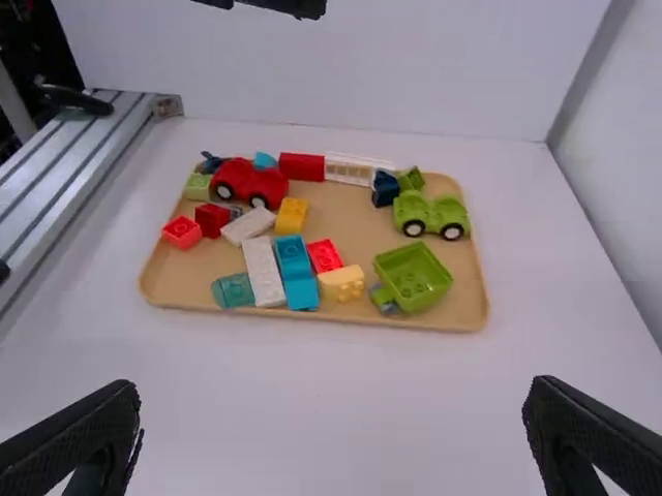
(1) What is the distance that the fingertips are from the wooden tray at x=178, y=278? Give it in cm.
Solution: 39.7
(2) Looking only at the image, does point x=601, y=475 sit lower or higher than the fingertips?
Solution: lower
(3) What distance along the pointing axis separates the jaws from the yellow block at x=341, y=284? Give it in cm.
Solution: 29.2
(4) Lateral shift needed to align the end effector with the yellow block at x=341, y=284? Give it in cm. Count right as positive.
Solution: 0.8
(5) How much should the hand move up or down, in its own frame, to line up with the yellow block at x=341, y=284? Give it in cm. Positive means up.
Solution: -13.9
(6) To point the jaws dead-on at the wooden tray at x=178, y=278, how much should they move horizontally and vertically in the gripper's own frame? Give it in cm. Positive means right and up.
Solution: (-17.4, -15.0)
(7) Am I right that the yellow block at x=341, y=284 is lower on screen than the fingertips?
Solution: no
